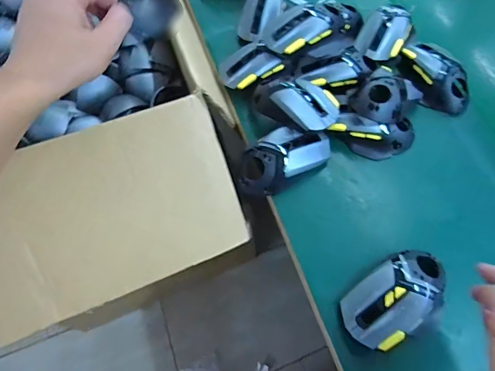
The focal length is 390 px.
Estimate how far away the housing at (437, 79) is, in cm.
52.2
